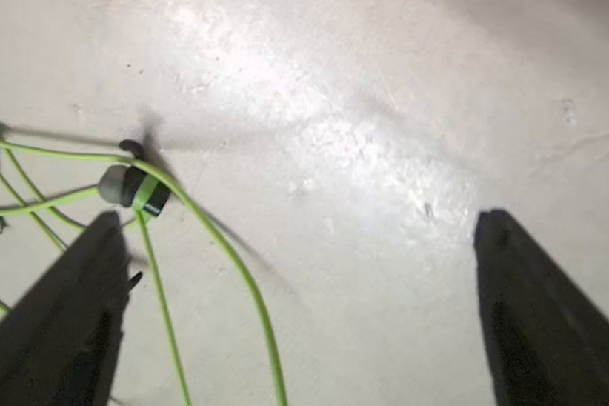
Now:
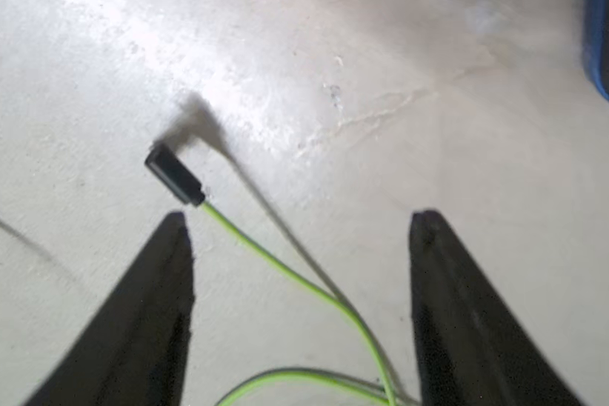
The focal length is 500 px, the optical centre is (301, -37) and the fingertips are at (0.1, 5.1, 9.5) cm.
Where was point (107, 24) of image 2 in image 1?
[332, 37]
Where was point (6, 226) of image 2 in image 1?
[230, 231]
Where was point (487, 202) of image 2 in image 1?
out of view
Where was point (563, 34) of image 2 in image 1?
out of view
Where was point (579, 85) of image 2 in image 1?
out of view
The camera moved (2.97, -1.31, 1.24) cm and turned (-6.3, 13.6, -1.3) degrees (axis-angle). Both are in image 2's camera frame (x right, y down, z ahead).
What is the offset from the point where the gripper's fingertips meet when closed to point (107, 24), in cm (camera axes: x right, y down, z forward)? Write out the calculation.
Same point in image 1: (332, 37)
Lens distortion: small
Without the rotation = (332, 37) rotated by (6.3, -13.6, 1.3) degrees = (211, -19)
Shift in x = 211 - 107 = 104 px
Pixels from centre = 211 - 301 = -90 px
Depth = (focal length · move right - pixels from centre · move ahead) / shift = (500 · 2.97 - (-90) · 1.24) / 104 = (1485 - (-111.6)) / 104 = 1596.6 / 104 = 15.4 cm
Right of the camera = (x - centre x) · depth / focal length = (107 - 301) · 15.4 / 500 = -6.0 cm
Down from the camera = (y - centre y) · depth / focal length = (24 - (-37)) · 15.4 / 500 = 1.9 cm
Offset = (right, down, depth) - fingertips = (-6.0, 1.9, 15.4) - (0.1, 5.1, 9.5) = (-6.1, -3.2, 5.9) cm
Between the fingers? no
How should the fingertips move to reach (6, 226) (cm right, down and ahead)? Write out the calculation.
Same point in image 1: (230, 231)
Lens distortion: small
Without the rotation = (230, 231) rotated by (6.3, -13.6, 1.3) degrees = (104, 175)
Shift in x = 104 - 6 = 98 px
Pixels from centre = 104 - 301 = -197 px
Depth = (focal length · move right - pixels from centre · move ahead) / shift = (500 · 2.97 - (-197) · 1.24) / 98 = (1485 - (-244.28)) / 98 = 1729.28 / 98 = 17.6 cm
Right of the camera ≈ -10.4 cm
Down from the camera ≈ 8.7 cm
Offset = (right, down, depth) - fingertips = (-10.4, 8.7, 17.6) - (0.1, 5.1, 9.5) = (-10.5, 3.6, 8.1) cm
Between the fingers? no
